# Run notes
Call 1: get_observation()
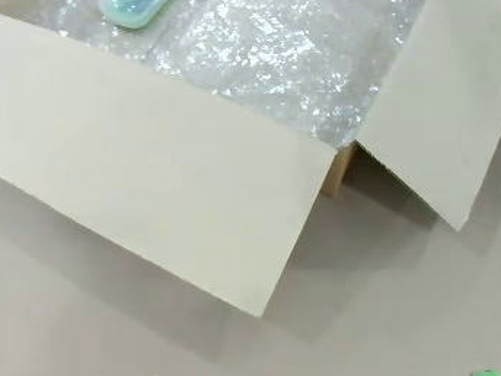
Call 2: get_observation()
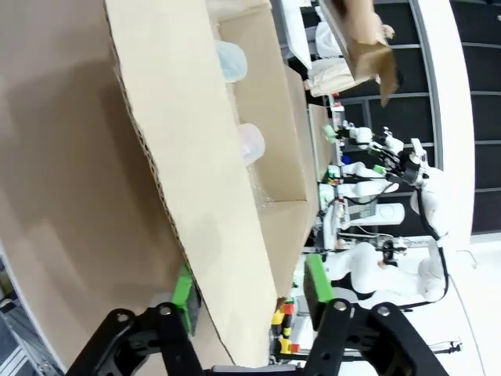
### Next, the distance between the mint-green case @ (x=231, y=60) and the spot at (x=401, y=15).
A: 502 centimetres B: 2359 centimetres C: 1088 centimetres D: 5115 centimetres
A: 502 centimetres

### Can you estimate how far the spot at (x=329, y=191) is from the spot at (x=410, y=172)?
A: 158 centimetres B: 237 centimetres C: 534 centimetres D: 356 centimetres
A: 158 centimetres

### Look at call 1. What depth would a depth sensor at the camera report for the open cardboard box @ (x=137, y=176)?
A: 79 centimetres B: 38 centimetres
B: 38 centimetres

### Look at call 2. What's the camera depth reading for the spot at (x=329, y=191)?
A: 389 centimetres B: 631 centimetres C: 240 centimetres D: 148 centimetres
C: 240 centimetres

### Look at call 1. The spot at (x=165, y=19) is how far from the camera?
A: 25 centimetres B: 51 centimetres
B: 51 centimetres

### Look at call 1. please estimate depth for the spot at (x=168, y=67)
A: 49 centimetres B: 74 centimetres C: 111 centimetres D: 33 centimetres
A: 49 centimetres

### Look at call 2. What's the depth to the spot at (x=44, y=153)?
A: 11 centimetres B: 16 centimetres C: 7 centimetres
B: 16 centimetres

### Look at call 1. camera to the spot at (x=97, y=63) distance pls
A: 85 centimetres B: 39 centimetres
B: 39 centimetres

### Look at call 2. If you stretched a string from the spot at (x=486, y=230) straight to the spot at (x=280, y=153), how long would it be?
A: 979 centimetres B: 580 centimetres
B: 580 centimetres

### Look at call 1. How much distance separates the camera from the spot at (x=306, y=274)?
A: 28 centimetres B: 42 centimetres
B: 42 centimetres

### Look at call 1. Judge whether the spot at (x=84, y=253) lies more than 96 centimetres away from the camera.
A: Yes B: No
B: No

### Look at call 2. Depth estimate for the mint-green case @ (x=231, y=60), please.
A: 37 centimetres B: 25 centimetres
A: 37 centimetres

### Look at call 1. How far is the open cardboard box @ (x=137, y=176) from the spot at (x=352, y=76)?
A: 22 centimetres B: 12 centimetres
A: 22 centimetres

